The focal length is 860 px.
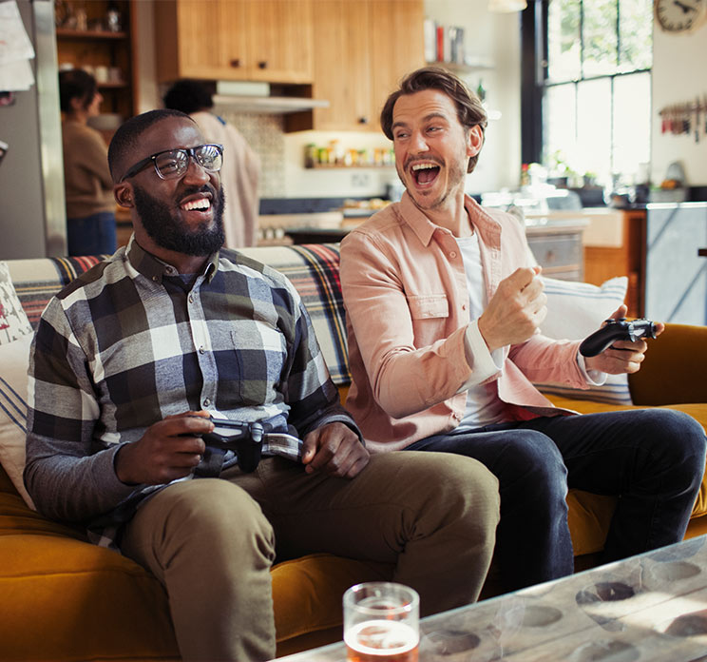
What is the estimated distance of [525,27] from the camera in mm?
7516

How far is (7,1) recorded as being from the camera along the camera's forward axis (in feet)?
9.27

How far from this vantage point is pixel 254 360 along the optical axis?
1500 millimetres

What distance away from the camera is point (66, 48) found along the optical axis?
5.69 metres

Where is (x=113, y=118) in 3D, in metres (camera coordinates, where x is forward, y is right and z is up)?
(5.59, -1.56, 1.38)

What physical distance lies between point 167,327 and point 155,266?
4.3 inches

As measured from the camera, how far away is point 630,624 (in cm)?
107

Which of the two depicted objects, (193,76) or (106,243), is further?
(193,76)

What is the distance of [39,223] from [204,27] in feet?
10.3

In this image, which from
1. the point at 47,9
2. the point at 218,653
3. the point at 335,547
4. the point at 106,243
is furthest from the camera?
the point at 106,243

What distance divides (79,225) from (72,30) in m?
1.98

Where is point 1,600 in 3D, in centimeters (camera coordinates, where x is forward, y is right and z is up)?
(119, -49, -37)

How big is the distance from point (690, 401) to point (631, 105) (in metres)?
5.13

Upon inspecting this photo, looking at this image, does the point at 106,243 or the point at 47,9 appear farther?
the point at 106,243

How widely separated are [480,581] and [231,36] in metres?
5.21

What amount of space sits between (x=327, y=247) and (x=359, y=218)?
367 cm

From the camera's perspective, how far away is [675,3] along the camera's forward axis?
615 cm

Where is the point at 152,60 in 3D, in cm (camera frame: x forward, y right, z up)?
(597, -140, 188)

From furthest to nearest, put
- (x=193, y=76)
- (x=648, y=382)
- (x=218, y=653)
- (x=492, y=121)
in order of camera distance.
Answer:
(x=492, y=121) > (x=193, y=76) > (x=648, y=382) > (x=218, y=653)

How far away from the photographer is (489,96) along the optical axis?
7.65 m

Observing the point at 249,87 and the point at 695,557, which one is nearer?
the point at 695,557

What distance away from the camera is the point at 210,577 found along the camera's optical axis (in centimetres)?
113

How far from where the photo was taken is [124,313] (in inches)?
55.9
